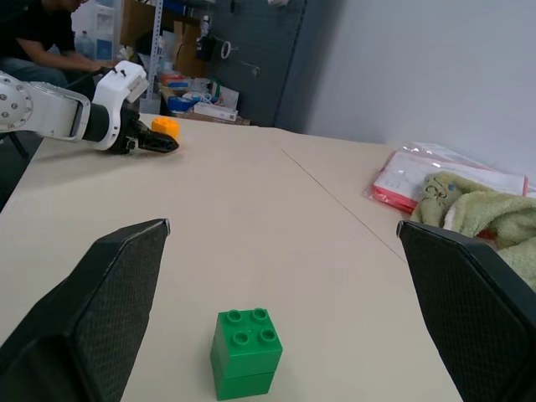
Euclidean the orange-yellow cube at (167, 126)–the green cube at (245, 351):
39.3 cm
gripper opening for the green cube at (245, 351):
3.9 cm
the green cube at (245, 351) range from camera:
17.9 cm
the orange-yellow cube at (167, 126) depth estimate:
49.3 cm
